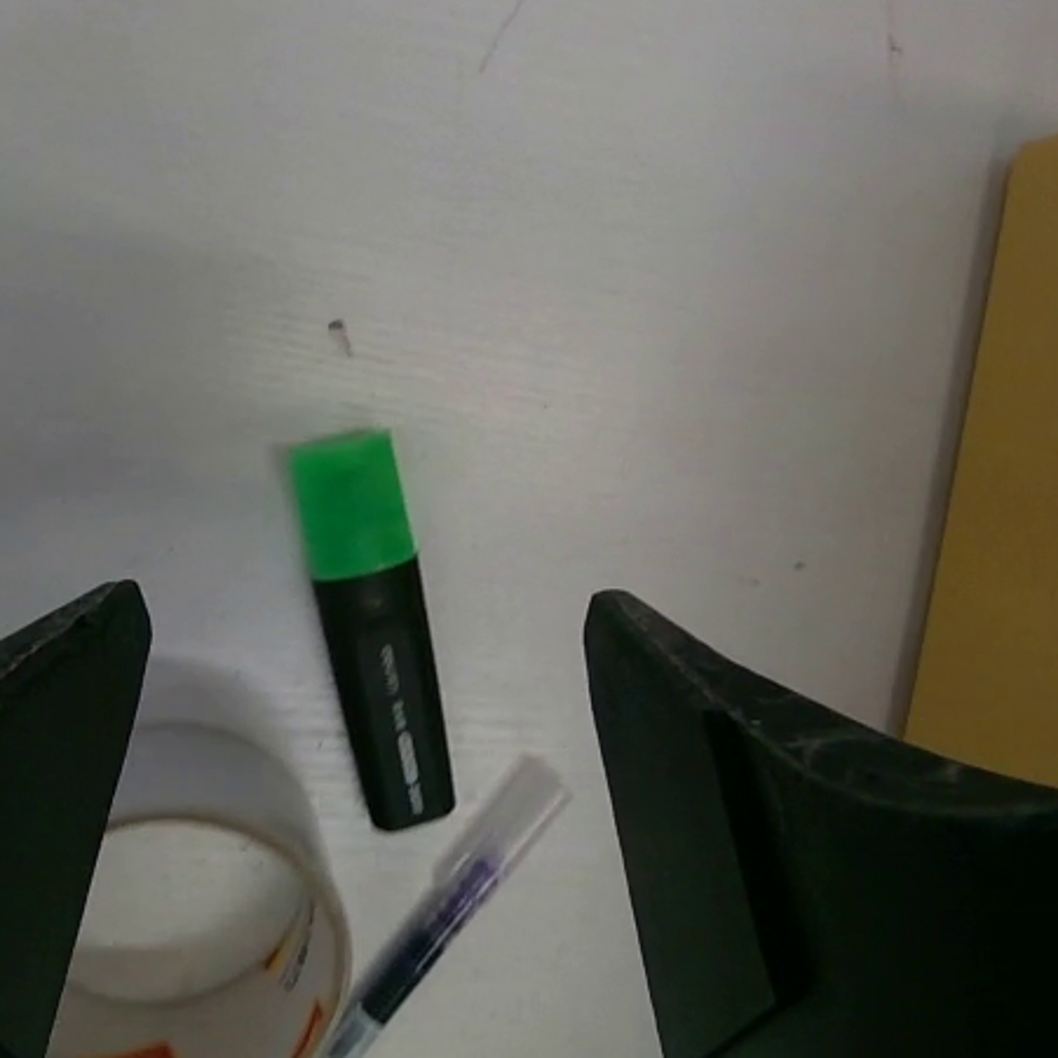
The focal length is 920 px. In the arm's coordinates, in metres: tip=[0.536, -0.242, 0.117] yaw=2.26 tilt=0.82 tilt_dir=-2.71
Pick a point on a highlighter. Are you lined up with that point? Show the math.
Highlighter: at (357, 536)
Where the gripper would land, going straight down: (285, 536)
Error right in the picture ≈ 0.015 m
Error up in the picture ≈ 0.001 m
Picture right, in the arm's axes = (cos(yaw), sin(yaw)) = (cos(2.26), sin(2.26)) = (-0.636, 0.772)
Picture up, in the arm's axes = (-sin(yaw), cos(yaw)) = (-0.772, -0.636)
Move = error right × picture right + error up × picture up = 0.015 × (-0.636, 0.772) + 0.001 × (-0.772, -0.636) = (-0.010, 0.011) m
New position = tip + move = (0.536, -0.242) + (-0.010, 0.011) = (0.526, -0.231) m
Distance to move = √((-0.010)² + 0.011²) = 0.015 m
Lined up (within 0.02 m)? 0.015 < 0.02, so yes
